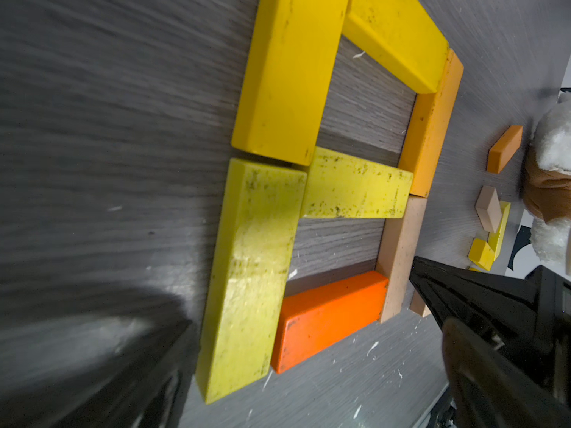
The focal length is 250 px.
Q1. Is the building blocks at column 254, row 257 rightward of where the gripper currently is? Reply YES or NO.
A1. NO

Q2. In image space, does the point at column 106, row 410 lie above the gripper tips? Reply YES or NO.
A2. NO.

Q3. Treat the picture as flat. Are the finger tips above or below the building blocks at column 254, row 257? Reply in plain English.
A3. The finger tips appear below the building blocks at column 254, row 257 in the picture.

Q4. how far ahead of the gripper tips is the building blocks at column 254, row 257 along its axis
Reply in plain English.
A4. I'd say 0.014 metres.

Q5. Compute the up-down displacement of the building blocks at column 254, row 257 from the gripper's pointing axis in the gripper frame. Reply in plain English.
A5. Roughly 0.024 metres up.

